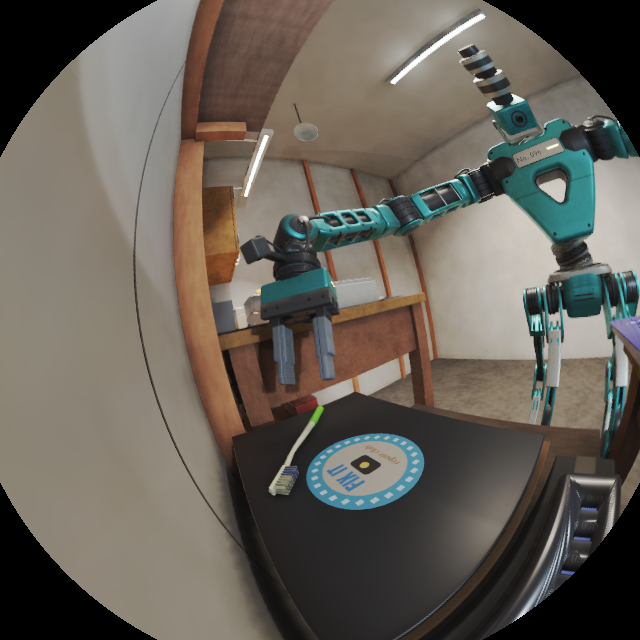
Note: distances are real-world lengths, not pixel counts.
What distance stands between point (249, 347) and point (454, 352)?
243.9 centimetres

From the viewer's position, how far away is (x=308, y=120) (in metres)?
1.20

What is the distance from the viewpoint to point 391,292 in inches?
82.39

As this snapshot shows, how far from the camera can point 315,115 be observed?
1.16m

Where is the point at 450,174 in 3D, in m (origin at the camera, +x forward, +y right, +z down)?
(1.614, 1.368, -1.525)

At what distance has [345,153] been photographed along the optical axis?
171.8 centimetres

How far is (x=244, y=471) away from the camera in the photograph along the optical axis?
0.558 ft

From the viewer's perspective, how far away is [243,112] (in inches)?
9.44

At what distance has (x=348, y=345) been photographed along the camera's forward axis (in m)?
0.46

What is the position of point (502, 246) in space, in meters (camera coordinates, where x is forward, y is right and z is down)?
(1.402, 1.672, -0.673)

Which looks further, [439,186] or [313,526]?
[439,186]

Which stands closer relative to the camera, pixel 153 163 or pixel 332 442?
pixel 153 163

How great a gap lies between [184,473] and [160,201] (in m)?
0.23

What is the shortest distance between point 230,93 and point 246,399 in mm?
525

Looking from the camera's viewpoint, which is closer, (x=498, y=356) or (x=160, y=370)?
(x=160, y=370)

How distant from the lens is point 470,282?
1804mm

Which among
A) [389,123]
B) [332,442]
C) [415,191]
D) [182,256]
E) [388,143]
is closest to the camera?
[332,442]

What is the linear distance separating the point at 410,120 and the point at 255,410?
232.8 cm

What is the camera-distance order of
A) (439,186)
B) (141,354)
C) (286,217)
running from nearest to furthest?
(141,354), (286,217), (439,186)

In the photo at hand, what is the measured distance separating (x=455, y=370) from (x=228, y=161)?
2.87m

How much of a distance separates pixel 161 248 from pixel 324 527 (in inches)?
10.58

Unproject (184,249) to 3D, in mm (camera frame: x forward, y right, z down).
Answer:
(244, -185, -96)

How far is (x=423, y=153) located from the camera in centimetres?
172.7
